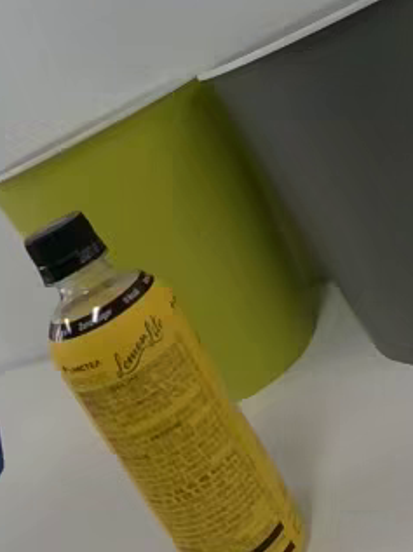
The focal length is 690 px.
nearer the camera, the point at (324, 235) or the point at (122, 434):
The point at (122, 434)
sensor-to-yellow plastic bottle seen at (176, 413) distance:
31.2 cm
light green bin visible:
Yes
the point at (326, 7) distance from the point at (253, 359):
27.2 cm
